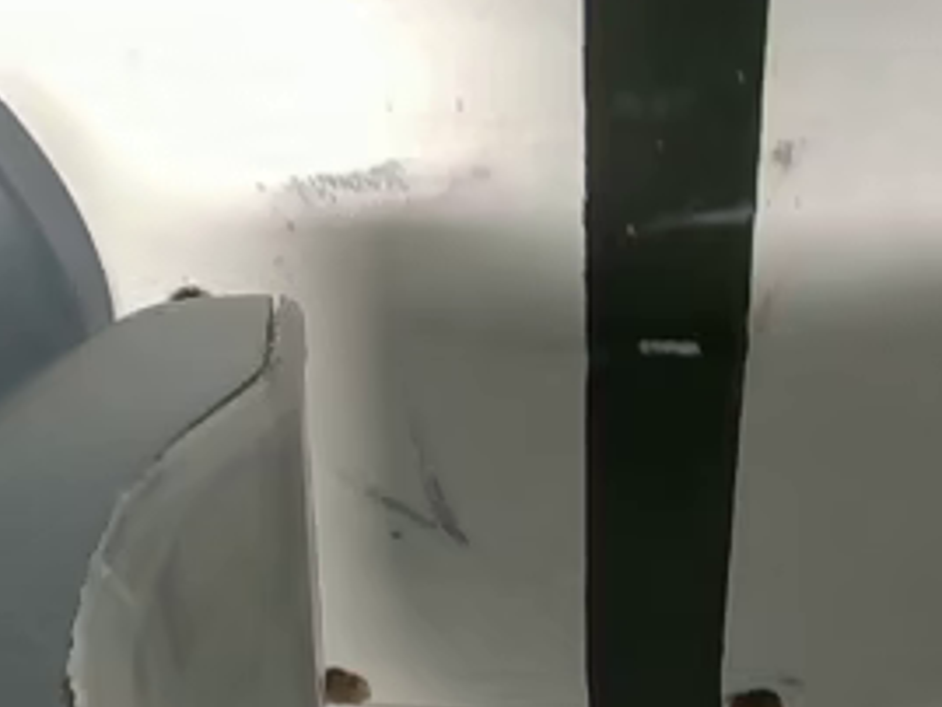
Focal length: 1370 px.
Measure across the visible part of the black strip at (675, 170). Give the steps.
True span ≈ 2.0 cm
Edges: (586, 165), (754, 175)
Span in the image = sqrt((754 - 586)^2 + (175 - 165)^2) = 168 px
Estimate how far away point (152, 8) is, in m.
0.17
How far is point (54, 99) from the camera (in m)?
0.17
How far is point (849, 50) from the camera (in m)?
0.15
